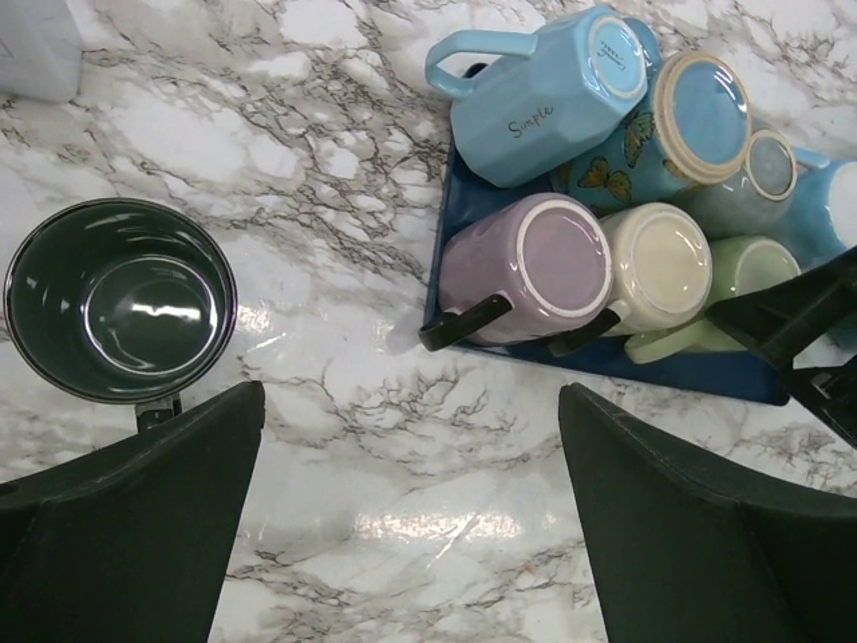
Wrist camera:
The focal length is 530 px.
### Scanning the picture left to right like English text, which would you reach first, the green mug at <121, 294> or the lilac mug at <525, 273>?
the green mug

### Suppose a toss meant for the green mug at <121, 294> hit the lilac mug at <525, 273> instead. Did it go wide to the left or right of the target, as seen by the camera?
right

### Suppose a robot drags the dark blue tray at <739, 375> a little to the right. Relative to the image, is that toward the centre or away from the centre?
away from the centre

